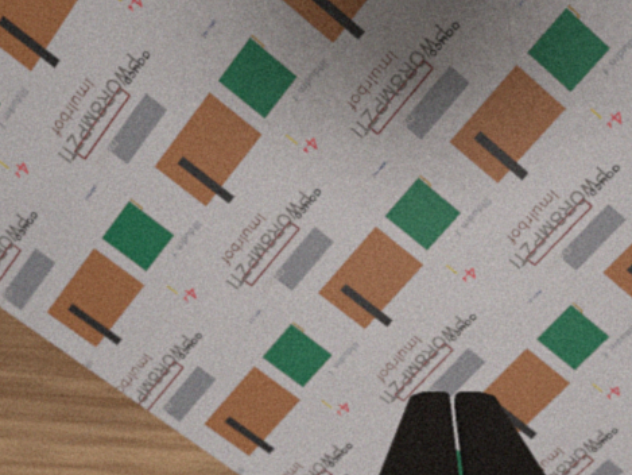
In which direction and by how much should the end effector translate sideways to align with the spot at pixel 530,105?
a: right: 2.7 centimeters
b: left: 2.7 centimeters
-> a
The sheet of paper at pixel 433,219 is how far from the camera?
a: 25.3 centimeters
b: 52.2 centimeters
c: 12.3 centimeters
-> a
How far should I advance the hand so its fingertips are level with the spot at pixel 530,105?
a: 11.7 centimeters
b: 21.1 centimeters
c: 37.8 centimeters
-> a
